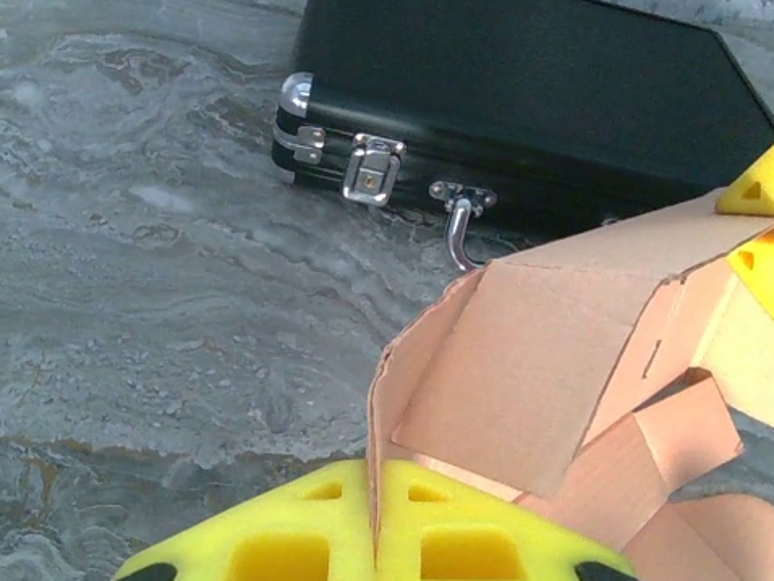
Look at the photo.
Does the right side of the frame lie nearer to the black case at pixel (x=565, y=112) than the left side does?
Yes.
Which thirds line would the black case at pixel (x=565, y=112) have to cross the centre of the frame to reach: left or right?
Left.
